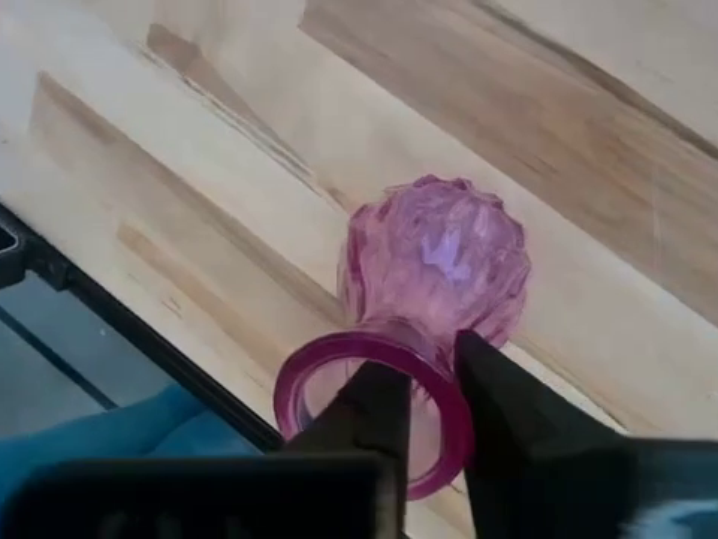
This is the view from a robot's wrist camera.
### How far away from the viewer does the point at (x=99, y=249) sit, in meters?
0.279

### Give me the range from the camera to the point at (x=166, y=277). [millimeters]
265

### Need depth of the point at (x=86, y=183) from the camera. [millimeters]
264

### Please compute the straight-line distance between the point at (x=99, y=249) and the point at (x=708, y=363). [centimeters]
29.6

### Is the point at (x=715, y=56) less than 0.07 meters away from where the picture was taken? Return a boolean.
false

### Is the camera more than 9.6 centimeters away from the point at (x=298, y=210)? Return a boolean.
true

